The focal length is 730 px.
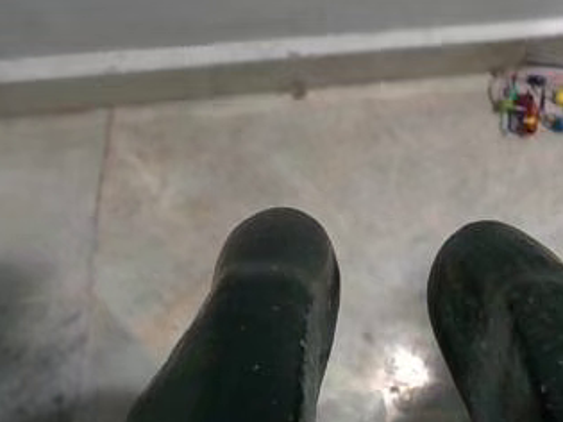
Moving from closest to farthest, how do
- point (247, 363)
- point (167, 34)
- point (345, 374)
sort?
point (247, 363) → point (167, 34) → point (345, 374)

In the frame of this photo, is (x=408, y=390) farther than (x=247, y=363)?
Yes

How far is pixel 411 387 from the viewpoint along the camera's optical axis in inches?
26.20

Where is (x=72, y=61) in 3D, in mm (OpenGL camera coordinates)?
(-169, 121, -604)

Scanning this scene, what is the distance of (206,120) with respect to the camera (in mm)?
694

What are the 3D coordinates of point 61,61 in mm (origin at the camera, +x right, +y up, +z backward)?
(-177, 121, -602)

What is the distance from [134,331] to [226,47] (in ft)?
0.862

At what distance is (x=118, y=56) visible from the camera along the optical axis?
60.6 centimetres

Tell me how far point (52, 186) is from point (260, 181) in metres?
0.188

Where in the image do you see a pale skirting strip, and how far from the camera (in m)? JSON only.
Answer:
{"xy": [292, 65], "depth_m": 0.643}

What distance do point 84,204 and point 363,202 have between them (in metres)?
0.256

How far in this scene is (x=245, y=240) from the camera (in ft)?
0.297

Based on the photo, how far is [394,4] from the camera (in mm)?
567

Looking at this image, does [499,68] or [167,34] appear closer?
[167,34]

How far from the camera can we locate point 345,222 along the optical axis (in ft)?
2.252

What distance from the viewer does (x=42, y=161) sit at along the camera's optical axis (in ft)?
2.233

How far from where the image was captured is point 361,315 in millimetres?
674

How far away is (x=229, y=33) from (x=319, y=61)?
0.094m
